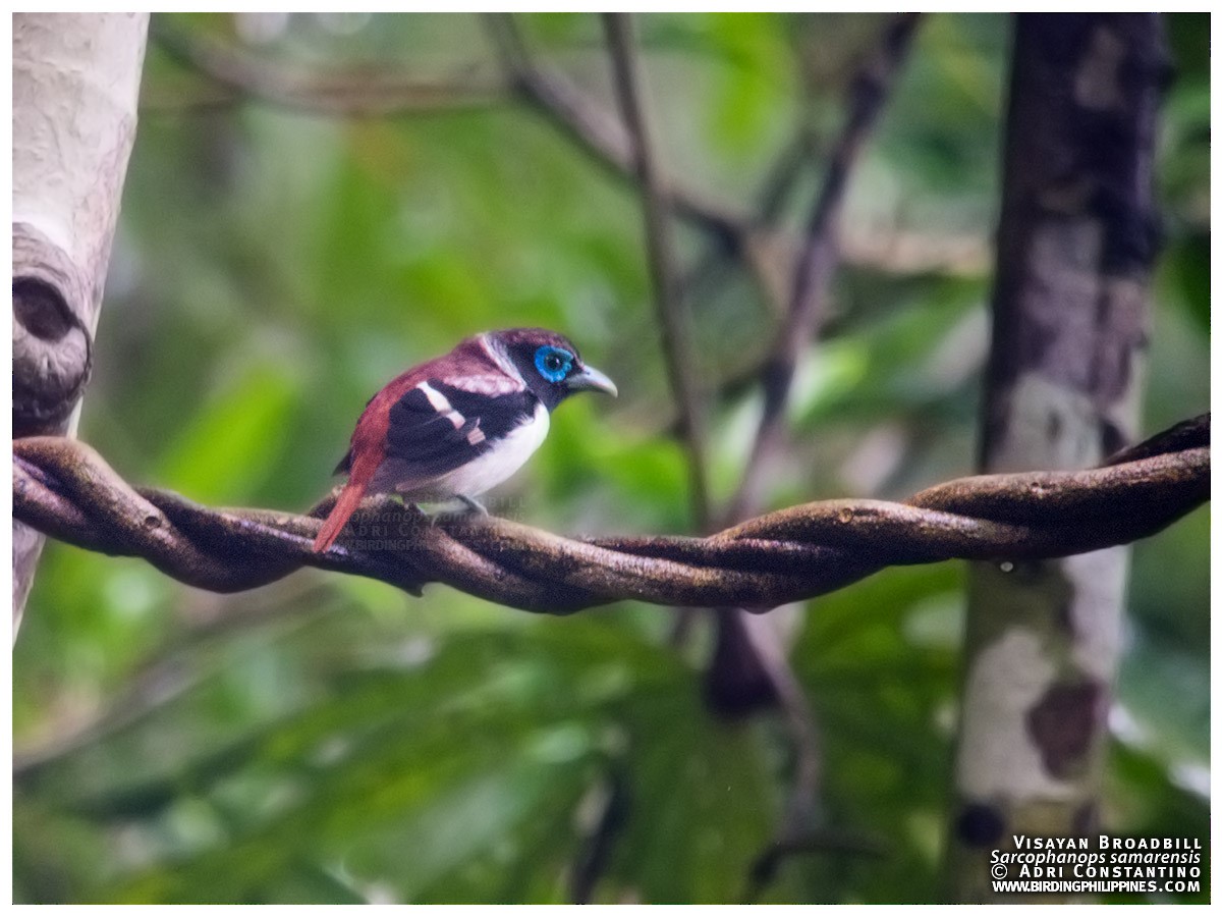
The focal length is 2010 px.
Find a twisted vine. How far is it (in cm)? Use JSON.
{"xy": [621, 560], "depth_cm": 79.4}
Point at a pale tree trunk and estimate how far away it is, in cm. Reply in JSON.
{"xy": [1058, 423], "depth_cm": 105.9}
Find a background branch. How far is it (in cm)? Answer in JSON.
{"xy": [661, 262], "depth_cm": 125.8}
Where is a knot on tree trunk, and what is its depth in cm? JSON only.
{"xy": [47, 332], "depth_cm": 88.0}
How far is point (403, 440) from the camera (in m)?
0.868
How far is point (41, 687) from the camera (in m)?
1.476
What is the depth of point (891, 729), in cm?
121.7
